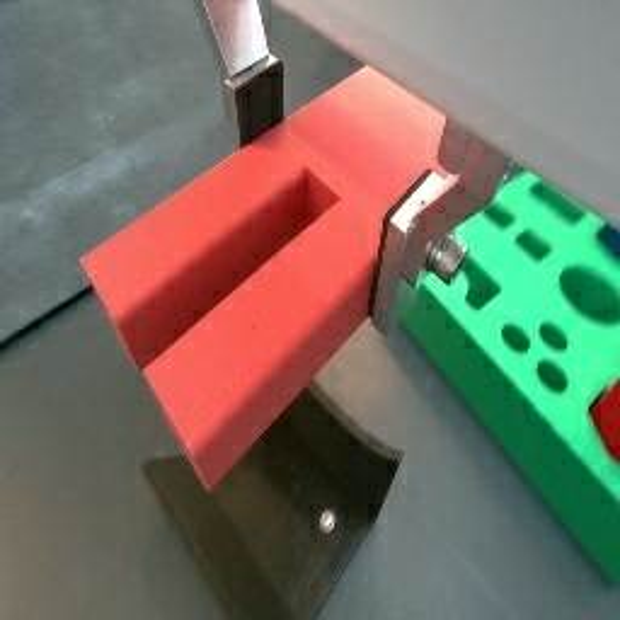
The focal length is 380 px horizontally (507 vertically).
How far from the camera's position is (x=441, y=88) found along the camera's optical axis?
0.235 ft

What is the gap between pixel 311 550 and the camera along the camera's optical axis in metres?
0.247

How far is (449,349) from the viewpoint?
0.316m

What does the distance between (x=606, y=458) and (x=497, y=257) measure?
0.479ft

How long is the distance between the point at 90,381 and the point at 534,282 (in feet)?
1.251

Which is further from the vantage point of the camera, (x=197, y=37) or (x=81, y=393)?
(x=197, y=37)

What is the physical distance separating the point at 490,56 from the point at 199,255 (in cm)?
9.2

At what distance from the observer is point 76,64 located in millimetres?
360

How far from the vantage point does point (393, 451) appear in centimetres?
21.7

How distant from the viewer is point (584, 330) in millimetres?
301

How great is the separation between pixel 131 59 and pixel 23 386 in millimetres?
260

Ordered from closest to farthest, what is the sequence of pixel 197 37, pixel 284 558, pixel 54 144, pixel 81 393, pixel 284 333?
pixel 284 333 < pixel 284 558 < pixel 81 393 < pixel 54 144 < pixel 197 37

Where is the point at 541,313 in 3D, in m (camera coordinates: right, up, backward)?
(0.195, -0.002, -0.307)

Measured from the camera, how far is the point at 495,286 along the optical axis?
326mm

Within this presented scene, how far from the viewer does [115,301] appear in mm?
115

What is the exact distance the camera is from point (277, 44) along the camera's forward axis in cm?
48.4

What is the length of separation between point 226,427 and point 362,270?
5.5 cm

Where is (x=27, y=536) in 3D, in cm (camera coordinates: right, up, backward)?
(-18.3, -11.3, -24.9)

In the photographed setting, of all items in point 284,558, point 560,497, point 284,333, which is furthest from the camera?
point 560,497

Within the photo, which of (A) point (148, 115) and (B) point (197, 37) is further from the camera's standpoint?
(B) point (197, 37)

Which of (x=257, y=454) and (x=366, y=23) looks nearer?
(x=366, y=23)

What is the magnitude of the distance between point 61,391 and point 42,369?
0.027 metres

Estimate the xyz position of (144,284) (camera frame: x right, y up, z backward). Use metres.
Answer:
(-0.050, 0.006, -0.118)
